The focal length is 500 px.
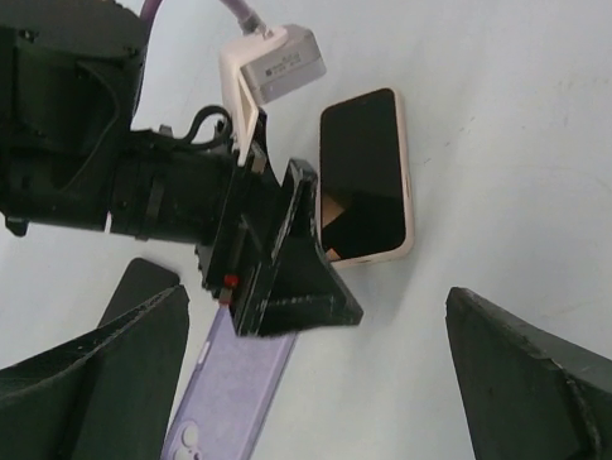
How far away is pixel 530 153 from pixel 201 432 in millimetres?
325

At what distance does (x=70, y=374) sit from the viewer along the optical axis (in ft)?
0.276

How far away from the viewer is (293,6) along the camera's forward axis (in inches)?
20.76

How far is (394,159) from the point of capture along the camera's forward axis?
384 mm

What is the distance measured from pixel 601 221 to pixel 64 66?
1.004 ft

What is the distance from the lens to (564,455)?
76 mm

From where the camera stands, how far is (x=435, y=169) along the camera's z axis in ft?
1.220

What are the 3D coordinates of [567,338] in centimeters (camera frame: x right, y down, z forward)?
(15.6, 6.4, 28.7)

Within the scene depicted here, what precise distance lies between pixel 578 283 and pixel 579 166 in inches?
3.16

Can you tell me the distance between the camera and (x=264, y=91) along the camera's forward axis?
0.831 feet

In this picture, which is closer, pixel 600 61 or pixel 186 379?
pixel 600 61

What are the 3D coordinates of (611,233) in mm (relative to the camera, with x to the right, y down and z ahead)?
(188, 2, 296)

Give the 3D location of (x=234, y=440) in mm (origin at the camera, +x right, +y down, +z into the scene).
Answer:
(-55, 160, 373)

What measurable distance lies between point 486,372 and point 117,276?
0.462 m

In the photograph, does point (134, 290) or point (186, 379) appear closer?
point (186, 379)

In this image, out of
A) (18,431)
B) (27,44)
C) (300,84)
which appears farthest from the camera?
(300,84)

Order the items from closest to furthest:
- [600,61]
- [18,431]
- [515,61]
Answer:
1. [18,431]
2. [600,61]
3. [515,61]

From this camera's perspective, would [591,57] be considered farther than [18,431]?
Yes

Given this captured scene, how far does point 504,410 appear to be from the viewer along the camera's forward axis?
10.1 centimetres

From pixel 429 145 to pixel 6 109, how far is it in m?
0.280

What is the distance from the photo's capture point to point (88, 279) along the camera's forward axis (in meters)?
0.531

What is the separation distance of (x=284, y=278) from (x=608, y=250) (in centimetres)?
19.7

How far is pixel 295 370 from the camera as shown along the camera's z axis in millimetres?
369
